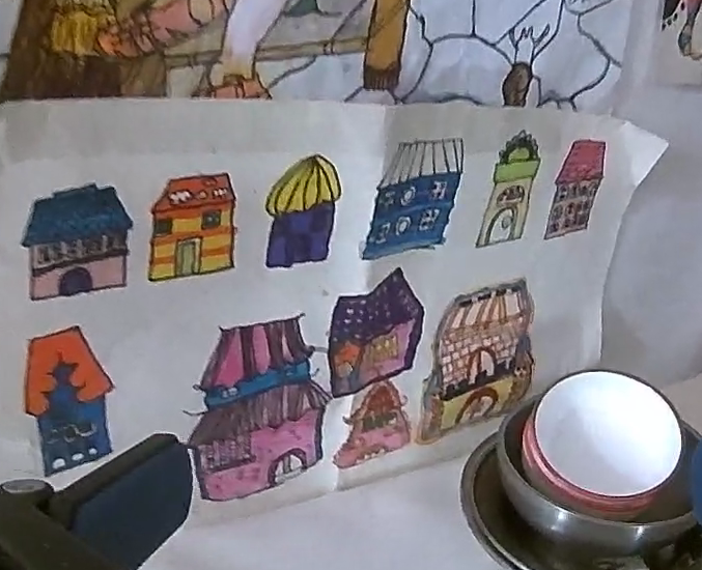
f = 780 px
Input: Estimate the distance between the camera and the surface at (123, 170). (in cm)
Output: The distance between the lens and the surface at (123, 170) is 31.3 cm.
Input: is the surface at (189, 95) nearer to camera compared to the surface at (349, 344)
Output: Yes.
Input: Depth of the surface at (113, 497) from the viewer (cm)?
Output: Along the camera's viewing axis, the surface at (113, 497) is 11.3 cm out.
